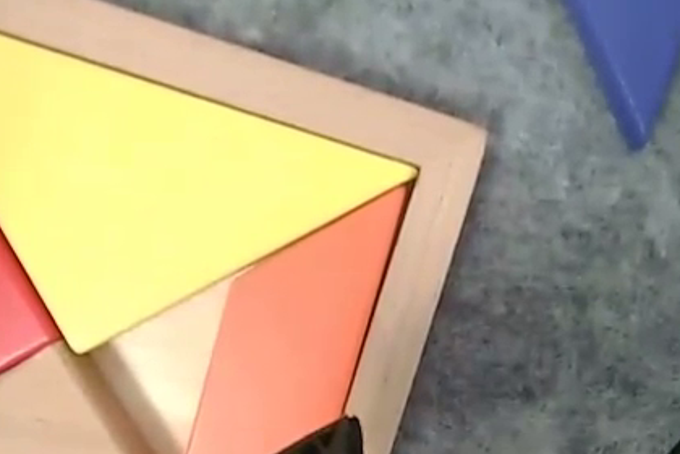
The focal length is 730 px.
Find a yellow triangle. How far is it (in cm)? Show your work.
Pixel: (131, 190)
Opposite edges: (65, 338), (147, 81)
Apparent size = sqrt((147 - 65)**2 + (338 - 81)**2) = 270 px
Real size ~ 4.9 cm
Distance from the camera = focal length * real size / apparent size = 730 * 4.9 / 270 = 13.2 cm
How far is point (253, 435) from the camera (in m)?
0.142
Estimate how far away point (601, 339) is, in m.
0.143
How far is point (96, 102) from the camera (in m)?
0.131
